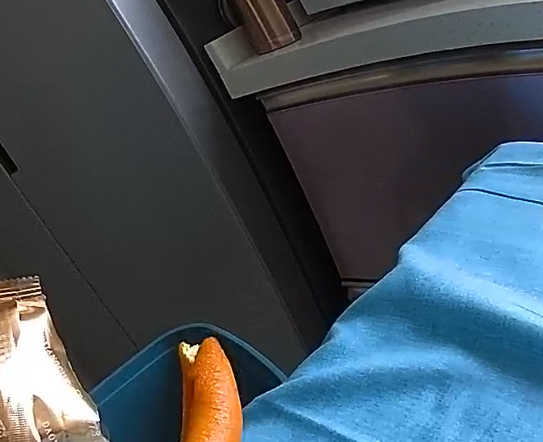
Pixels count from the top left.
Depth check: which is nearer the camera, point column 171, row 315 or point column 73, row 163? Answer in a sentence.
Looking at point column 171, row 315 and point column 73, row 163, what sits nearer the lens is point column 73, row 163.

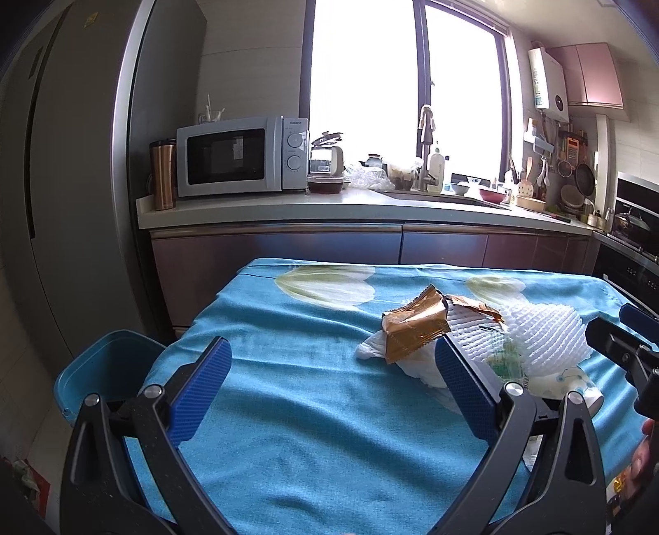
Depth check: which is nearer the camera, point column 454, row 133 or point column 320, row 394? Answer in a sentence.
Looking at point column 454, row 133 and point column 320, row 394, what sits nearer the lens is point column 320, row 394.

